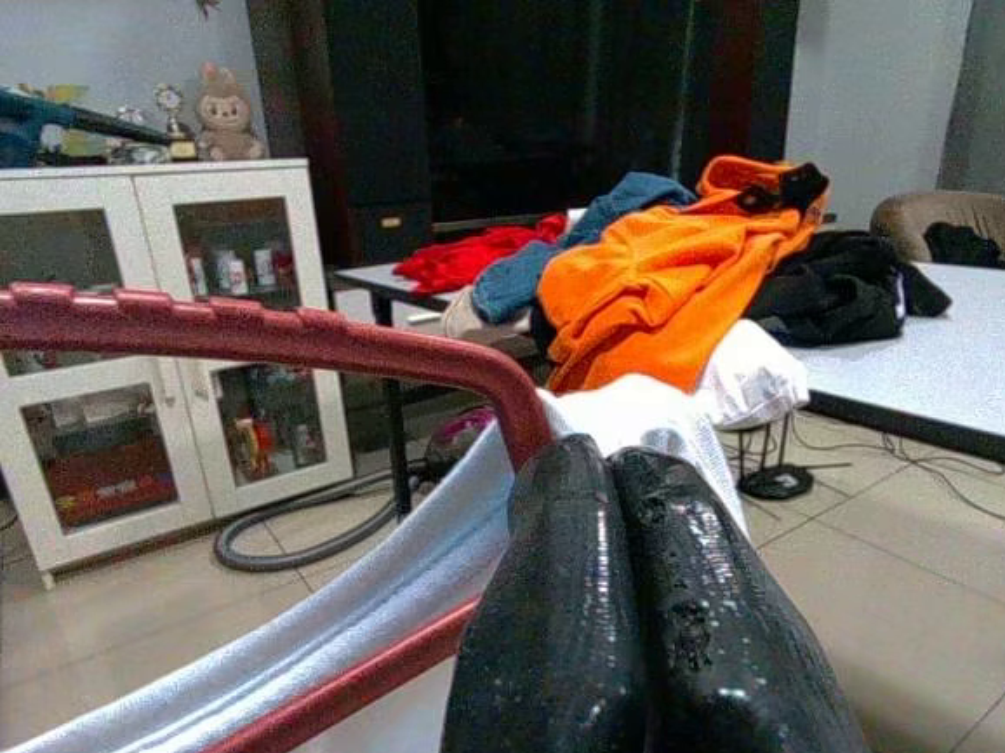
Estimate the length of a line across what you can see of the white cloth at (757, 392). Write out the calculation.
Real span ≈ 8.3 cm
Edge pixels: (713, 354), (784, 416)
Span in pixels = √((784 - 713)² + (416 - 354)²) = 94 px
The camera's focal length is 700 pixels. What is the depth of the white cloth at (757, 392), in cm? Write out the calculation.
Distance from the camera = focal length · real span / span in pixels = 700 · 8.3 / 94 = 61.8 cm
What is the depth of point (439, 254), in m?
1.064
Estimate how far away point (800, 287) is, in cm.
67.5
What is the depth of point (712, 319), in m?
0.643
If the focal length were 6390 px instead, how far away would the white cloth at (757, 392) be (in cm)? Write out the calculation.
Distance from the camera = focal length · real span / span in pixels = 6390 · 8.3 / 94 = 564.2 cm
